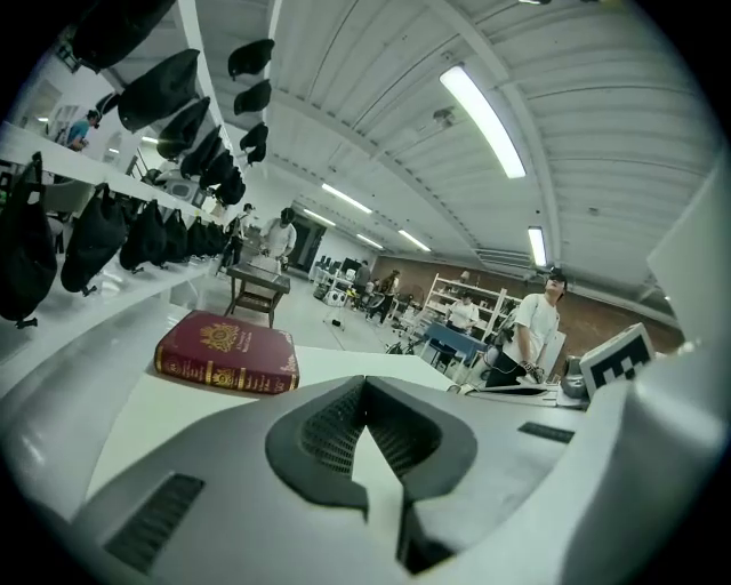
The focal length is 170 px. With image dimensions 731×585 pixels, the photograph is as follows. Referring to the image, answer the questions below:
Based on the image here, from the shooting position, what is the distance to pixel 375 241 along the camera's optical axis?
16.802 feet

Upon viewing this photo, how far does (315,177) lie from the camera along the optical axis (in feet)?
11.643

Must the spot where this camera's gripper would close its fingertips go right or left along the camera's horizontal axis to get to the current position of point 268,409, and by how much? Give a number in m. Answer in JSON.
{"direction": "left", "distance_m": 0.050}

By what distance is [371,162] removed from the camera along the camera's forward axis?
2522 mm

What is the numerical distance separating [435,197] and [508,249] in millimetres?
2205

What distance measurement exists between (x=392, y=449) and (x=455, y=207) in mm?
3665

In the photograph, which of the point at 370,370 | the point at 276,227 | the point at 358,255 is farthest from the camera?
the point at 358,255

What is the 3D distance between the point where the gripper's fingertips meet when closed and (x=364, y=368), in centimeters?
39.1

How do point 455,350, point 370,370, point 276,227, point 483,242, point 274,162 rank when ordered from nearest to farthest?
point 370,370 < point 276,227 < point 455,350 < point 274,162 < point 483,242

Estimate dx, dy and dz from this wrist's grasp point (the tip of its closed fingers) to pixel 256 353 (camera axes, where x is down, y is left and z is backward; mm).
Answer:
(49, 188, -143)

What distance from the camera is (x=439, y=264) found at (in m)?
4.902

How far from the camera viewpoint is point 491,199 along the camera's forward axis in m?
2.133

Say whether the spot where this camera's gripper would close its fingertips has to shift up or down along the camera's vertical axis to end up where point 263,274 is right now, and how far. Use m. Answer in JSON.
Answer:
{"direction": "up", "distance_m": 0.237}

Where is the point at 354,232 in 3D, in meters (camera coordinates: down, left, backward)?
(-1.784, 0.274, -4.941)

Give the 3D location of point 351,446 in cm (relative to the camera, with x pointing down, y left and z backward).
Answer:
(9.1, 0.7, -8.2)

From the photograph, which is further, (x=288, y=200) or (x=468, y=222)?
(x=288, y=200)

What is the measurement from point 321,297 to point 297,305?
136.2cm

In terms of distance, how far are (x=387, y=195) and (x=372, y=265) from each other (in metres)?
2.519

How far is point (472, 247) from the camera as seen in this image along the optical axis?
3715 millimetres

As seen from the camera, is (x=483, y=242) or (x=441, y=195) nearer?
(x=441, y=195)

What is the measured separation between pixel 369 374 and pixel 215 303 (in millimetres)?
2400

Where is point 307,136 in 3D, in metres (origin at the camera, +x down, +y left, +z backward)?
(-2.600, 0.931, -2.210)

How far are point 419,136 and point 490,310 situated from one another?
148.28 inches

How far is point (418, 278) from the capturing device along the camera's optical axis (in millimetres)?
5062

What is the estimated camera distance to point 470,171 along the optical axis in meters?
1.855

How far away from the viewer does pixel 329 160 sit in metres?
2.816

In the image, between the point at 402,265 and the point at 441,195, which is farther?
the point at 402,265
